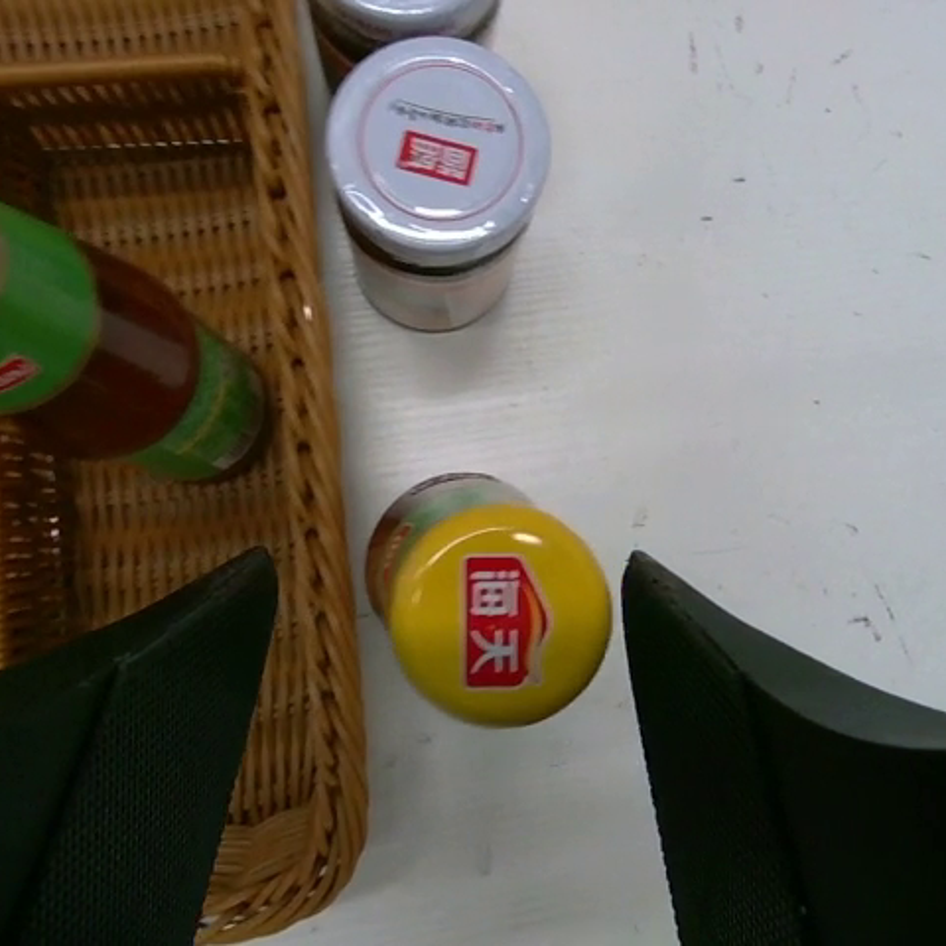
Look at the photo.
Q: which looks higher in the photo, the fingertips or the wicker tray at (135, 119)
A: The wicker tray at (135, 119).
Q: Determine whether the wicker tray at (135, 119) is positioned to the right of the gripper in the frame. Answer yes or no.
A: No.
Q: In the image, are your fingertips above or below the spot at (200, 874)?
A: Above.
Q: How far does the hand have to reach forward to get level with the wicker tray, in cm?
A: ~18.0 cm.
